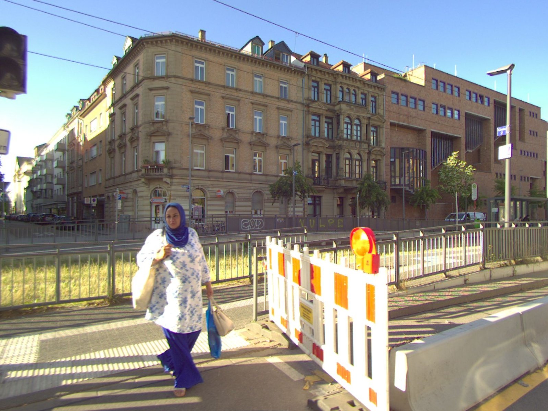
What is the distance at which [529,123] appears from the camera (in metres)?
64.3

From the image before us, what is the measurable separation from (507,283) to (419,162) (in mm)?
44403

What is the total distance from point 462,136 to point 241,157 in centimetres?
3787

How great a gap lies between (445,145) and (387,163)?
49.9ft

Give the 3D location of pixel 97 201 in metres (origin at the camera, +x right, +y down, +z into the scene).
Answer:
(-20.92, -0.42, 39.17)

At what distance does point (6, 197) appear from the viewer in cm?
2213

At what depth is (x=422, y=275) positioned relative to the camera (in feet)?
21.7

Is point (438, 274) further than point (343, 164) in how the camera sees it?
No

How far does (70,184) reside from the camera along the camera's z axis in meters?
48.9

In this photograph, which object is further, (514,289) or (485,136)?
(485,136)

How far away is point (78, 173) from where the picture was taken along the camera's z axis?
46481mm

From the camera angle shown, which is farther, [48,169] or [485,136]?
[48,169]

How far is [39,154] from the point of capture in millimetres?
68941

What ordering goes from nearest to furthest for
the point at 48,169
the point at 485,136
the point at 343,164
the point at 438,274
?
1. the point at 438,274
2. the point at 343,164
3. the point at 485,136
4. the point at 48,169

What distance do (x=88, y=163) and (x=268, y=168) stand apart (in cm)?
2478

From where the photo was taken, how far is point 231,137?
30898 millimetres

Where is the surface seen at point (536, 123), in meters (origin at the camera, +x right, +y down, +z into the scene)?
(49.37, -14.80, 65.81)

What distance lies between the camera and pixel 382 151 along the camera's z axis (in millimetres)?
41260

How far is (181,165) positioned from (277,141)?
402 inches

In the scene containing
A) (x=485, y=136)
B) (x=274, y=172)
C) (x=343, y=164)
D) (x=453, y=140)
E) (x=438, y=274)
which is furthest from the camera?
(x=485, y=136)

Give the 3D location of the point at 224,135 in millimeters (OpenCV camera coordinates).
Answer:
(-4467, -6119, 30321)

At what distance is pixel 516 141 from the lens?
201 feet

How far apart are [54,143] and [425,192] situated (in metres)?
56.1
